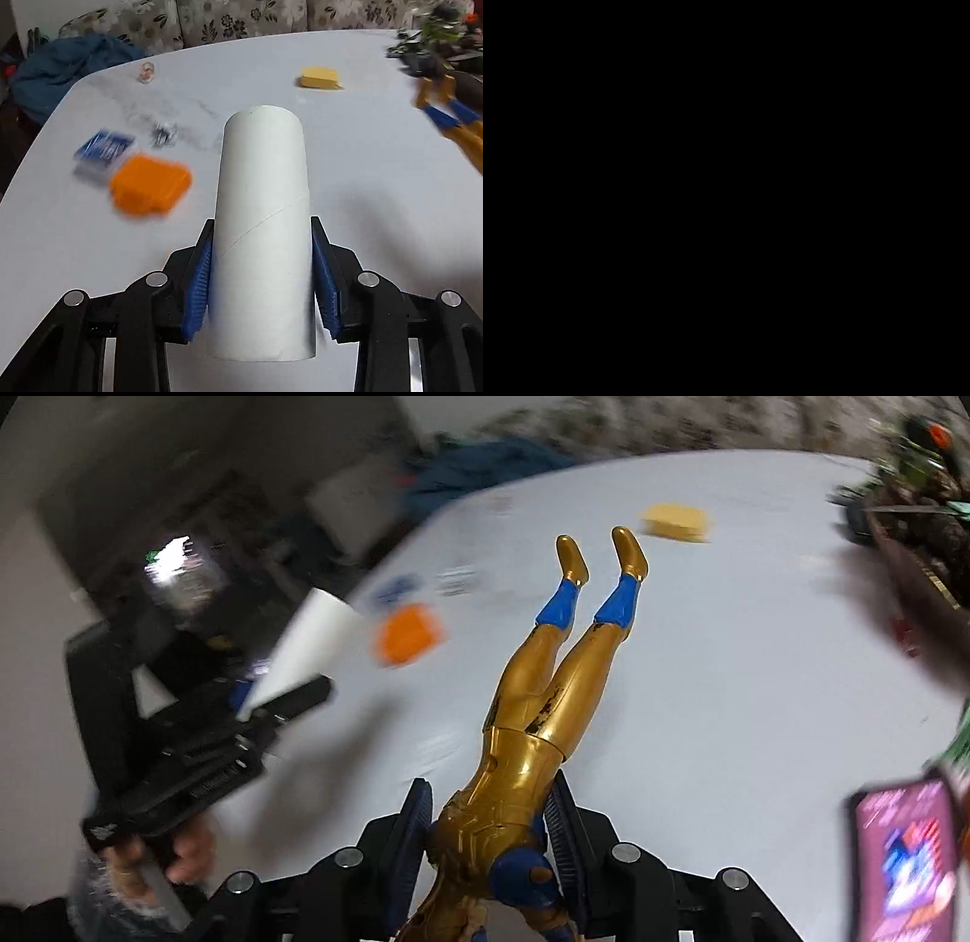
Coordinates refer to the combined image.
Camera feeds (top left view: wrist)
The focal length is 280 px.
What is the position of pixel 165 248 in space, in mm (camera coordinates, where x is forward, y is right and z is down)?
(219, -60, 43)

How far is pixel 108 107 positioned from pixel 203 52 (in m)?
0.259

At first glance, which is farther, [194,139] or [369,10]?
[369,10]

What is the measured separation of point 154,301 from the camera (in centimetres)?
7.5

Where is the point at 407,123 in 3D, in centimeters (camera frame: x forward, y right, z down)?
(29.5, 20.2, -8.4)

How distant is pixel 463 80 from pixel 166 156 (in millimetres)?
387

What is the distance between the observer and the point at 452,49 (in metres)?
0.285

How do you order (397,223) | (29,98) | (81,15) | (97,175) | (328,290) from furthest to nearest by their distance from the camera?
(81,15), (29,98), (97,175), (397,223), (328,290)

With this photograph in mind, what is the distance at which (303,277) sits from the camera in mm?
98

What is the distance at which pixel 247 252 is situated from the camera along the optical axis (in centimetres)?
9.8

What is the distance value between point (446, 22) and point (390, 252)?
435 mm

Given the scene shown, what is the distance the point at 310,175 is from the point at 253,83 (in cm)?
21.3

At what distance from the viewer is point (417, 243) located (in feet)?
0.620

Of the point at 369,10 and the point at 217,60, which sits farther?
the point at 369,10

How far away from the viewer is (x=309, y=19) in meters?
1.353

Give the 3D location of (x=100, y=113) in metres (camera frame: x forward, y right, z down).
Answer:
(0.399, -0.227, -0.123)

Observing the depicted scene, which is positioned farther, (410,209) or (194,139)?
(194,139)

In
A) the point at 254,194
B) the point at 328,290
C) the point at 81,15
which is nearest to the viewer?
the point at 328,290

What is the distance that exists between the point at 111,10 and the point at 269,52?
1.298m

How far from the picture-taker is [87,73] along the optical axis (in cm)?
98.1

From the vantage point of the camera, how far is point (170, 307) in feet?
0.249

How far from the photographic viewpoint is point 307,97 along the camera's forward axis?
0.357 metres
